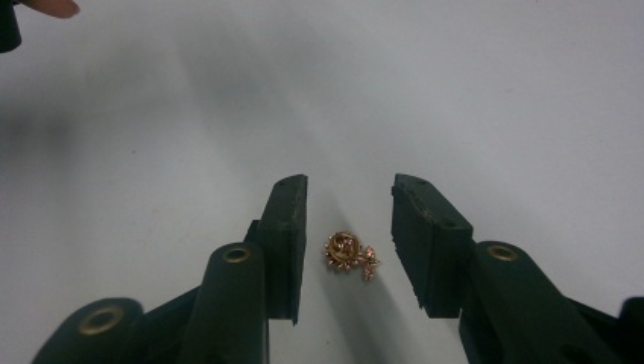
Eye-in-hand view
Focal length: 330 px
- depth at the small gold trinket at <350, 254>: 12.9 centimetres
- depth at the spot at pixel <145, 131>: 17.6 centimetres
- depth at the spot at pixel <419, 348>: 11.1 centimetres
- depth at the spot at pixel <289, 173>: 15.4 centimetres
- depth at the spot at pixel <448, 85>: 17.7 centimetres
- depth at the spot at pixel <356, 278>: 12.6 centimetres
- the spot at pixel <612, 200> depth: 13.4 centimetres
- lens-to-spot at pixel <152, 270> distance: 13.3 centimetres
